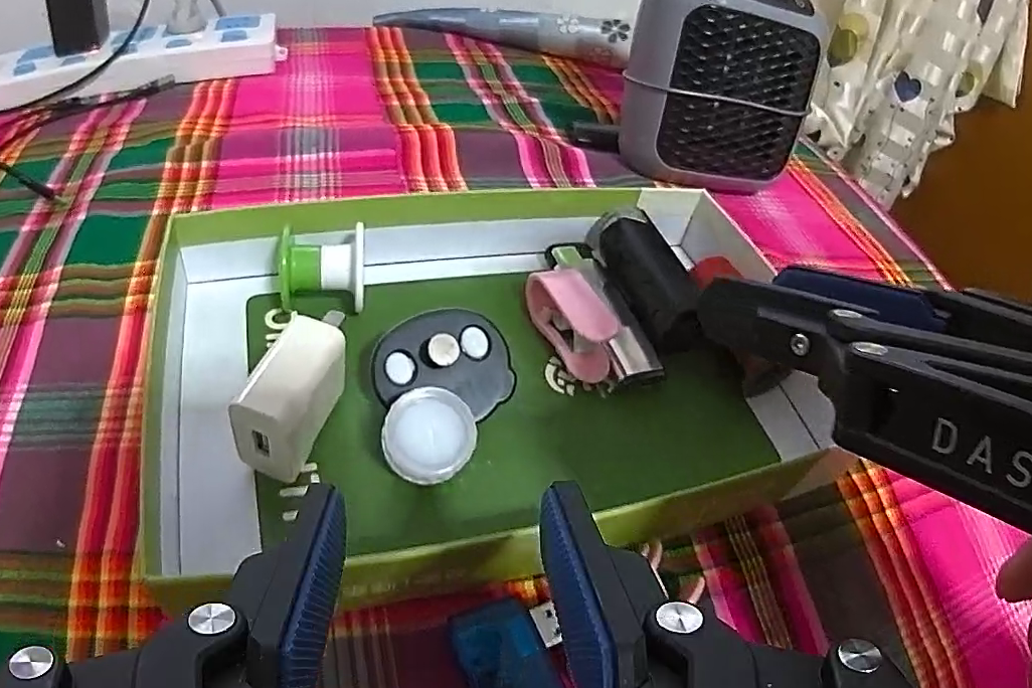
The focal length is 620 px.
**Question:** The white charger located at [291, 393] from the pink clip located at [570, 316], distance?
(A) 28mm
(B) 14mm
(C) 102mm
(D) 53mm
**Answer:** C

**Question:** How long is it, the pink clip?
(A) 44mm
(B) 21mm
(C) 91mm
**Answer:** A

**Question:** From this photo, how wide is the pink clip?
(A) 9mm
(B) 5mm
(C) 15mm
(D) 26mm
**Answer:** D

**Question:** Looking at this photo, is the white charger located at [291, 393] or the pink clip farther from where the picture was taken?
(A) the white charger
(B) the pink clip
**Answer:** B

